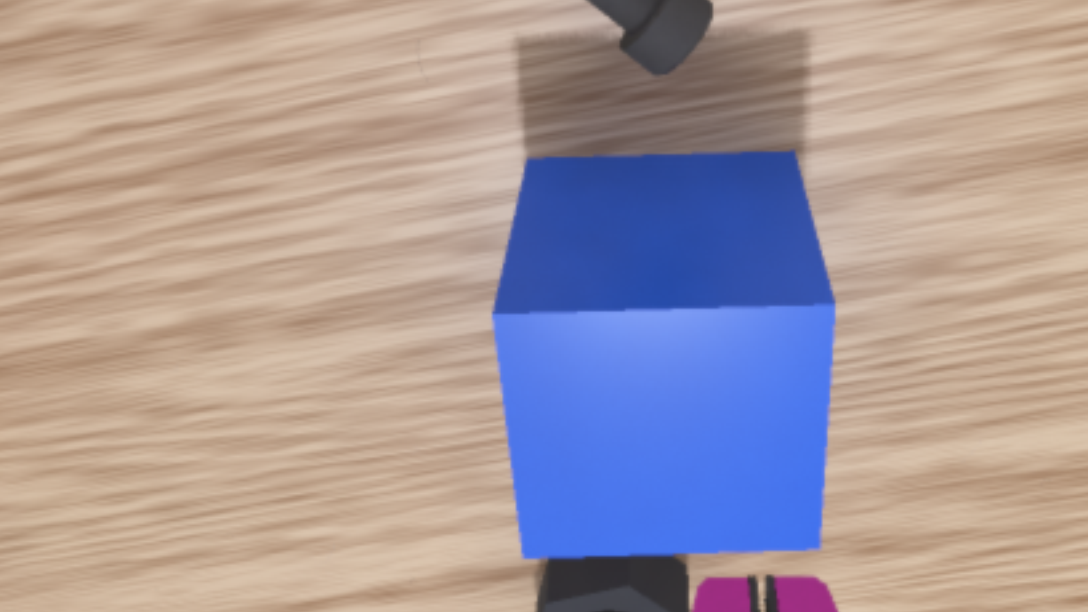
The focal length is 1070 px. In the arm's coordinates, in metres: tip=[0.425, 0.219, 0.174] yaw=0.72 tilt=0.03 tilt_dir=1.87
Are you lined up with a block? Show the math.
Block: pixel (666, 355)
Going straight down, the gripper lands at: (707, 119)
Offset right in the image ~ -0.010 m
Offset up in the image ~ -0.018 m
Image right, in the arm's axes = (cos(yaw), sin(yaw)) = (cos(0.72), sin(0.72)) = (0.752, 0.659)
Image up, in the arm's axes = (-sin(yaw), cos(yaw)) = (-0.659, 0.752)
Move = offset right * image right + offset up * image up = -0.010 * (0.752, 0.659) + (-0.018) * (-0.659, 0.752) = (0.004, -0.020) m
New position = tip + move = (0.425, 0.219) + (0.004, -0.020) = (0.429, 0.199) m
Length of the move = sqrt(0.004**2 + (-0.020)**2) = 0.02040 m
Lined up (within 0.02 m)? 0.02040 >= 0.02, so no
